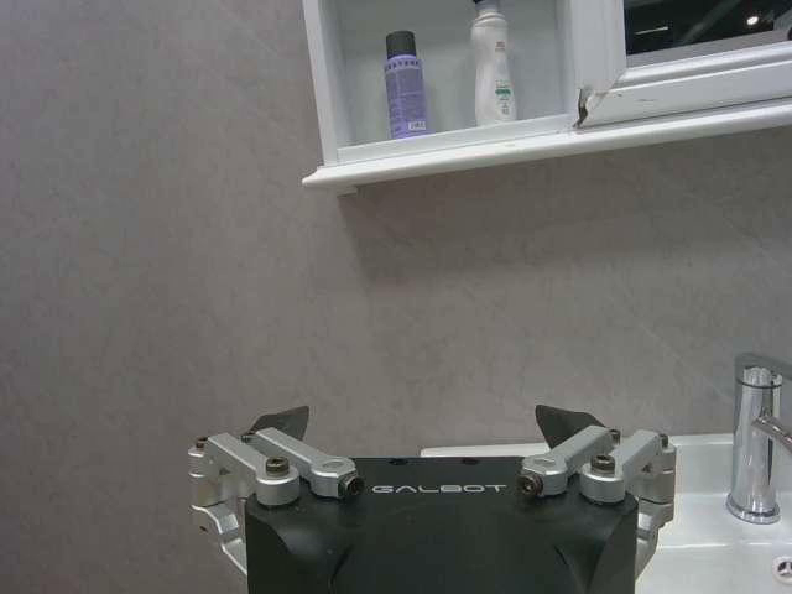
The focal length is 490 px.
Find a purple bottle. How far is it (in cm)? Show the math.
Pixel: (405, 84)
Edge pixels: (397, 31), (410, 136)
Apparent span = √((410 - 397)² + (136 - 31)²) = 106 px
Physical span ≈ 12.2 cm
Depth = focal length × physical span / apparent span = 490 × 12.2 / 106 = 56.4 cm
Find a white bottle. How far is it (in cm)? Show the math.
Pixel: (493, 63)
Edge pixels: (474, 63), (508, 61)
Apparent span = √((508 - 474)² + (63 - 61)²) = 34 px
Physical span ≈ 3.8 cm
Depth = focal length × physical span / apparent span = 490 × 3.8 / 34 = 54.8 cm
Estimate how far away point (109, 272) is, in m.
0.708
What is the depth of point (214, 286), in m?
0.685
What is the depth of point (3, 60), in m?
0.664
